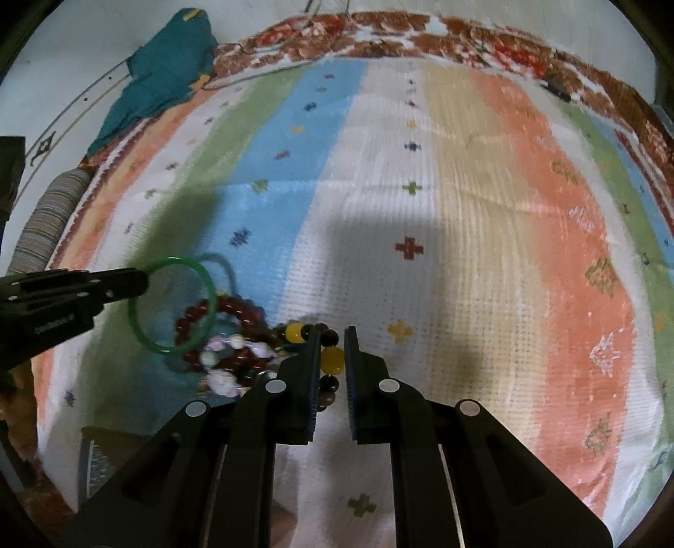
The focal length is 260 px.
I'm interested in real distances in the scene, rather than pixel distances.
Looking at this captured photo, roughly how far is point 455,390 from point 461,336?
3.5cm

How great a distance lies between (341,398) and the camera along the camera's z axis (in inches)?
5.69

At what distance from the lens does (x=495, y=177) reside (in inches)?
7.95

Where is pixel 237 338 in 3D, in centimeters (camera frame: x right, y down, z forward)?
(-6.2, 3.9, 15.0)

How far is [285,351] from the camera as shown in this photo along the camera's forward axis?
0.161 meters

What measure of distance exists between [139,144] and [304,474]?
665 mm

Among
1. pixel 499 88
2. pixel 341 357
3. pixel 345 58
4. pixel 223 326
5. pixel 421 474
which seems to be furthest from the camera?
pixel 345 58

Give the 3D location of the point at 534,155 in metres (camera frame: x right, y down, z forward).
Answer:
(0.231, -0.140, 0.212)

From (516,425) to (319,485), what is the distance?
129mm

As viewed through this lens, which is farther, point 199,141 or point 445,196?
point 199,141

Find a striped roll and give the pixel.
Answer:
[46, 219]

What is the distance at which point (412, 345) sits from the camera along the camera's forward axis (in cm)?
15.3

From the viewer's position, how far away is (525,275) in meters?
0.156

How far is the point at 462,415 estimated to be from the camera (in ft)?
0.197

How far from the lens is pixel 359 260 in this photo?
0.184m

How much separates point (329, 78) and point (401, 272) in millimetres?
394

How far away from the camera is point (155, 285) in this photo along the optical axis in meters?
0.208

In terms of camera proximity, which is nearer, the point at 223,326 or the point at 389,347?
the point at 389,347
